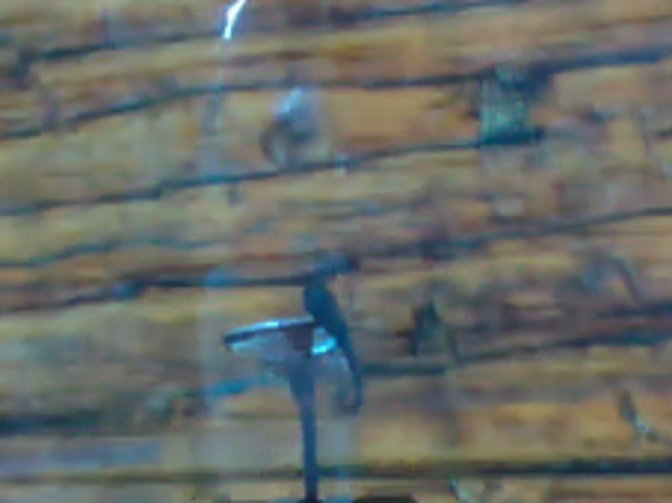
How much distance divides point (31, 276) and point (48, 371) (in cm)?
3.5

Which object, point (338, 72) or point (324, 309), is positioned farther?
point (324, 309)

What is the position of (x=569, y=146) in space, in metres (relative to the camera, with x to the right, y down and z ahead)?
(0.067, -0.030, 0.383)

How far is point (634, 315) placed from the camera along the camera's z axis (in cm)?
41.5

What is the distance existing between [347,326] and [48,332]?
0.091 m

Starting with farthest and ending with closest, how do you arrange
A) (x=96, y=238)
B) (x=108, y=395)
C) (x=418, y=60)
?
(x=108, y=395) > (x=96, y=238) > (x=418, y=60)

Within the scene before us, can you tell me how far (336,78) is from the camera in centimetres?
36.8

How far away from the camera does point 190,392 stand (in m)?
0.421

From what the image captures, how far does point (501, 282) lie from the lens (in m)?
0.407

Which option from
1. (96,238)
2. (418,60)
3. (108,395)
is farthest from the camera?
(108,395)

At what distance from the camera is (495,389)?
0.427 m

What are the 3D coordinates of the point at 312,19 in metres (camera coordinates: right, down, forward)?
(-0.006, -0.063, 0.358)

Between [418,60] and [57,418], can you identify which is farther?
[57,418]

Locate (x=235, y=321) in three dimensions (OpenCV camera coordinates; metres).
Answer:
(-0.031, 0.021, 0.408)

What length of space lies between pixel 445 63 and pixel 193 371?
0.414 ft

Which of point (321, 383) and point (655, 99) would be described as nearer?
point (655, 99)

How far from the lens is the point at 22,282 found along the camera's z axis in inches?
15.62

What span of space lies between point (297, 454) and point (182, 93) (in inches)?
5.21

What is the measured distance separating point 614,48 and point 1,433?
22.2 centimetres

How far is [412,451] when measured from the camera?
0.438 meters

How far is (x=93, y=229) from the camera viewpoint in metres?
0.388

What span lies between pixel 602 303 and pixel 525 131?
66 mm

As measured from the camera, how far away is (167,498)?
1.450 ft
